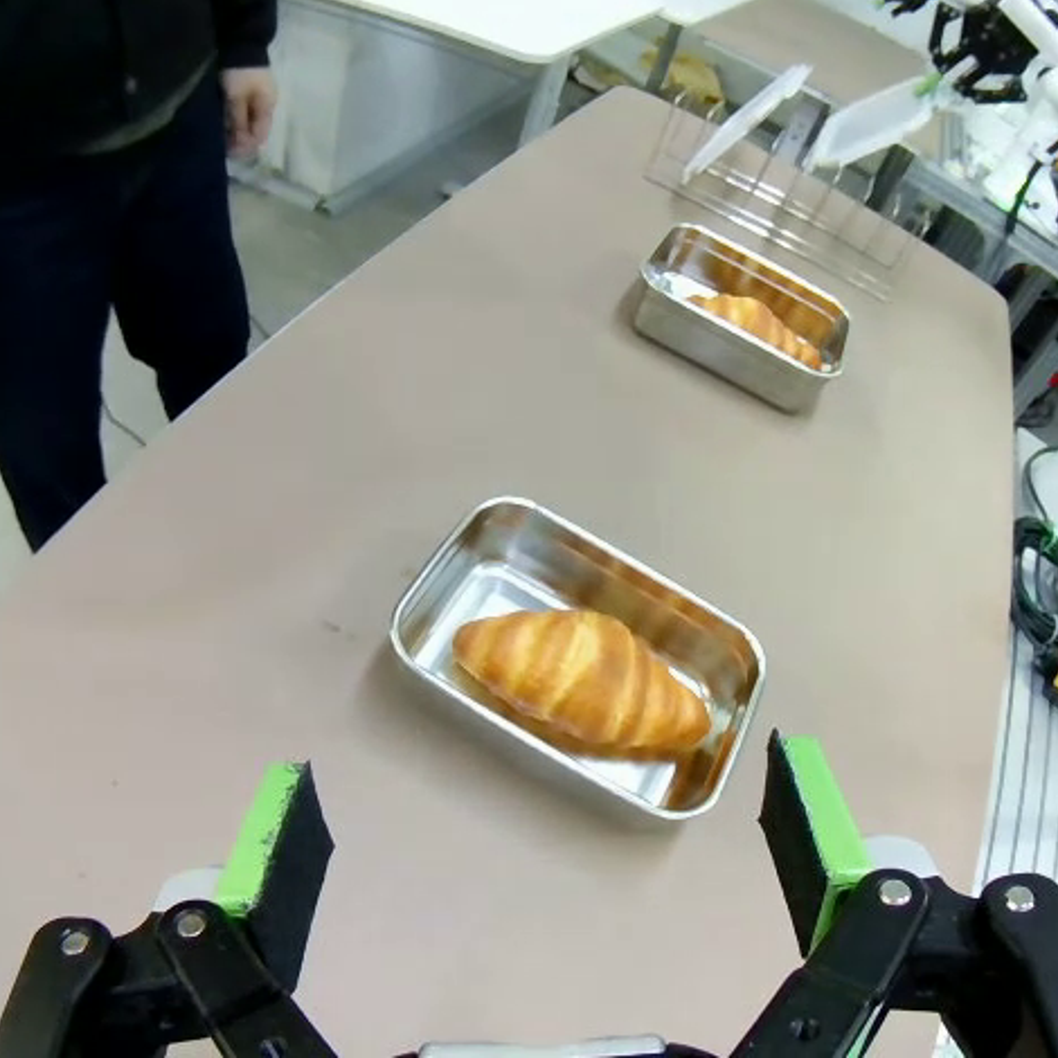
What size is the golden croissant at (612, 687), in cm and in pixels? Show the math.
Real size ≈ 14.3 cm
Edges: (474, 621), (705, 732)
Apparent size = sqrt((705 - 474)^2 + (732 - 621)^2) = 256 px
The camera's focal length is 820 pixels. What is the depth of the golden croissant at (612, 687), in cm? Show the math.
Distance from the camera = focal length * real size / apparent size = 820 * 14.3 / 256 = 45.8 cm
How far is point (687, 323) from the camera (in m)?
0.64
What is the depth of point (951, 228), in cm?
215.2
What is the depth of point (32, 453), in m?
0.74
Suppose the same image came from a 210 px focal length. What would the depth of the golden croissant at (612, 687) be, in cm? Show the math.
Distance from the camera = focal length * real size / apparent size = 210 * 14.3 / 256 = 11.7 cm
